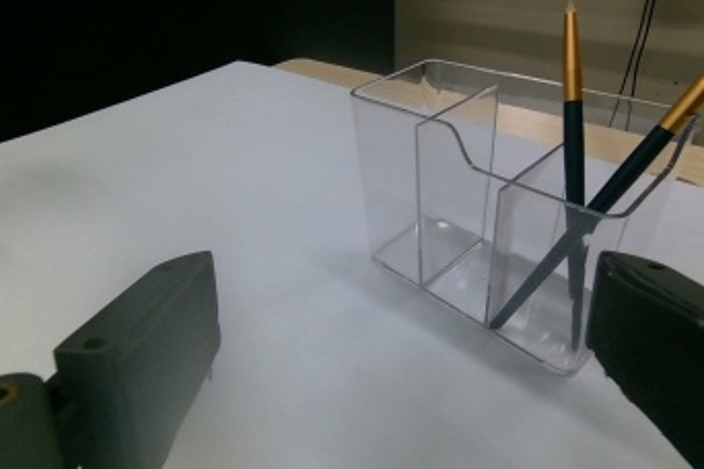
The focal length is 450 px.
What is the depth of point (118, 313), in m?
0.07
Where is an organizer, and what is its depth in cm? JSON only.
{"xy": [472, 212], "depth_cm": 18.3}
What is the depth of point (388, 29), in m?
1.35
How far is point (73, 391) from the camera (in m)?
0.06
